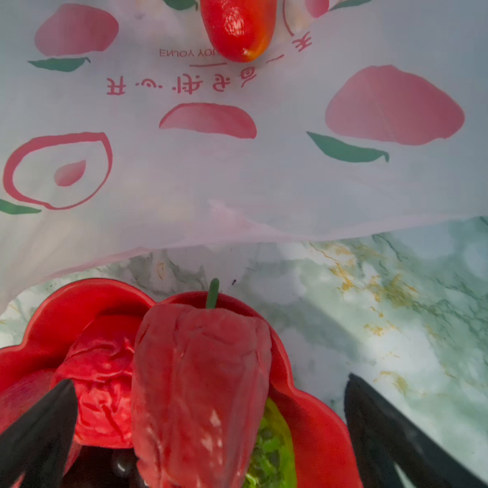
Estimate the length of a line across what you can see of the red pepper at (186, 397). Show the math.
Real span ≈ 5.7 cm
Edges: (131, 393), (264, 403)
Span in pixels = √((264 − 131)² + (403 − 393)²) = 133 px
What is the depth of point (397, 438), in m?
0.067
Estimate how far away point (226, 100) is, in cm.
18.6
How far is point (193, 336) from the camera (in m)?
0.110
